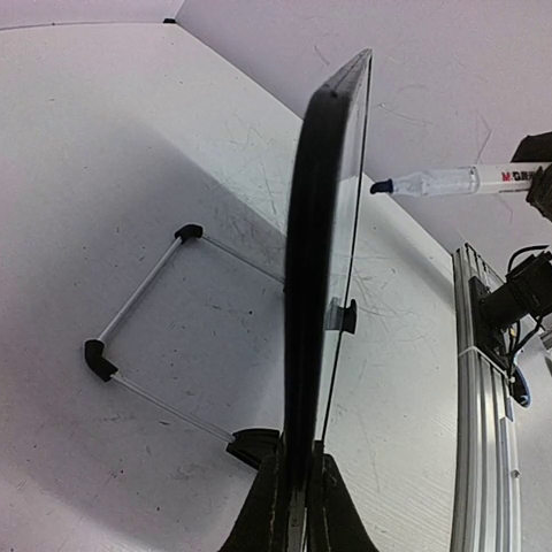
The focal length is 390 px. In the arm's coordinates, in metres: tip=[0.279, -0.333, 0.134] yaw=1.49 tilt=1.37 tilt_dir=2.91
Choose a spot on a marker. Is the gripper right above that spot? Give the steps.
Marker: pixel (478, 178)
Where the gripper would land: (156, 528)
Offset right in the picture ≈ 0.023 m
Offset up in the picture ≈ 0.074 m
Picture right, in the arm's axes = (cos(yaw), sin(yaw)) = (cos(1.49), sin(1.49)) = (0.081, 0.997)
Picture up, in the arm's axes = (-sin(yaw), cos(yaw)) = (-0.997, 0.081)
Move = offset right × picture right + offset up × picture up = 0.023 × (0.081, 0.997) + 0.074 × (-0.997, 0.081) = (-0.072, 0.029) m
Goal = tip + move = (0.279, -0.333) + (-0.072, 0.029) = (0.207, -0.304) m
Distance to move = √((-0.072)² + 0.029²) = 0.078 m
Lined up (within 0.02 m)? 0.078 ≥ 0.02, so no
